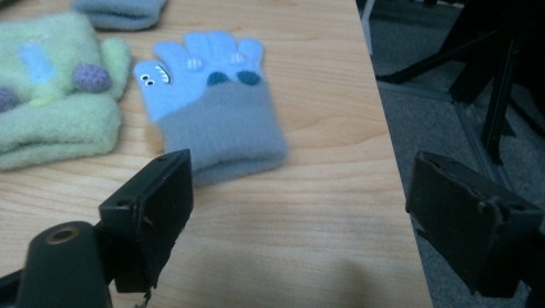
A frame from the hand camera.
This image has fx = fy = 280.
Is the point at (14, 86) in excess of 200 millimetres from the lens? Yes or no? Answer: No.
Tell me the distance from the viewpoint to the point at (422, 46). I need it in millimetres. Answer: Approx. 1508 millimetres.
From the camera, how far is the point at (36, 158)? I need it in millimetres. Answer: Approx. 125 millimetres.
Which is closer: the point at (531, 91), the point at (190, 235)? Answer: The point at (190, 235).
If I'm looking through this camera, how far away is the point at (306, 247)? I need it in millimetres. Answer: Approx. 119 millimetres.
